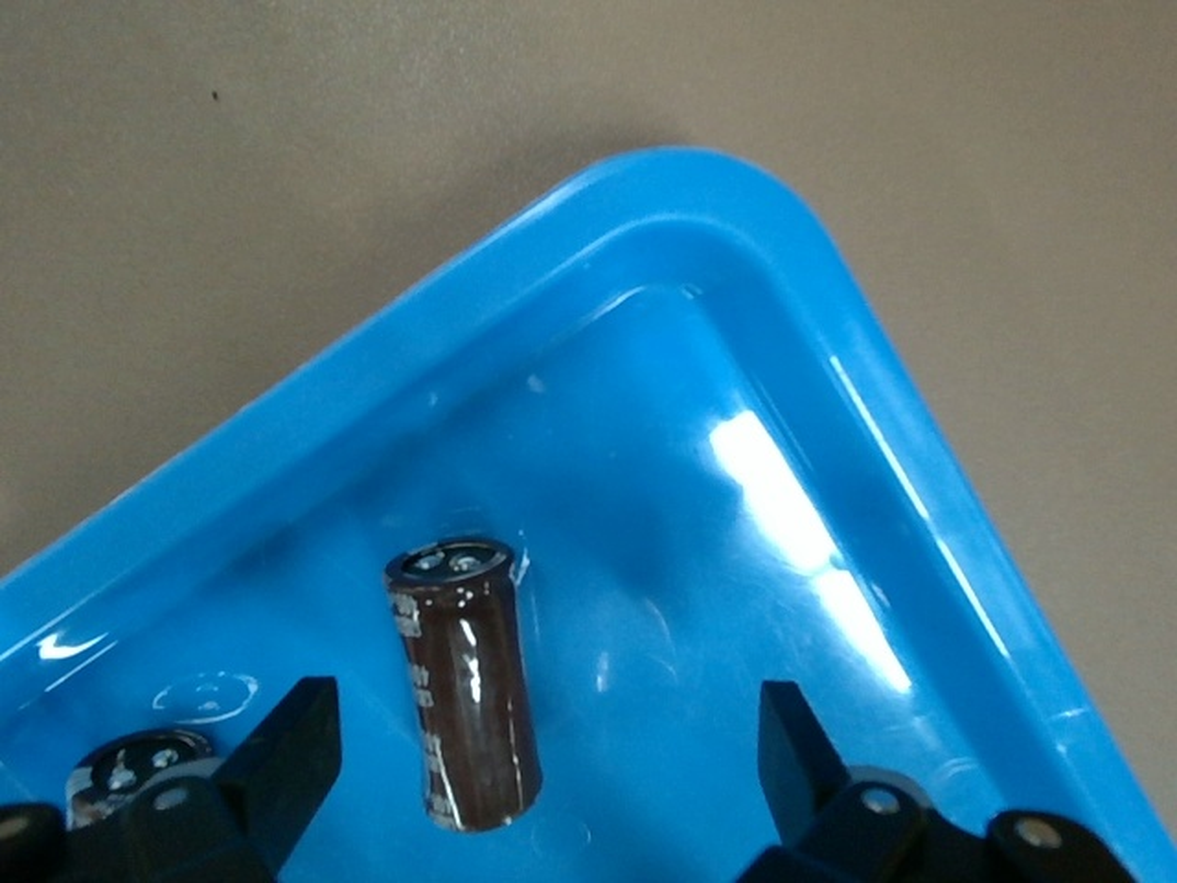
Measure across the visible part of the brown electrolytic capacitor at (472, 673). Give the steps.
True size ~ 6.7 cm
Opposite edges: (448, 539), (501, 827)
Apparent size = sqrt((501 - 448)**2 + (827 - 539)**2) = 293 px
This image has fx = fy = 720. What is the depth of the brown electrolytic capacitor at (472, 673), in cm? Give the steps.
Depth = focal length * true size / apparent size = 720 * 6.7 / 293 = 16.5 cm
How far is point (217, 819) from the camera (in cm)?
9.9
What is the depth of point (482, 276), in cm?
13.4
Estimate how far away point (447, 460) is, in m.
0.17
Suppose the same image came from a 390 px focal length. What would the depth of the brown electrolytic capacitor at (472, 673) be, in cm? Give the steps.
Depth = focal length * true size / apparent size = 390 * 6.7 / 293 = 8.9 cm
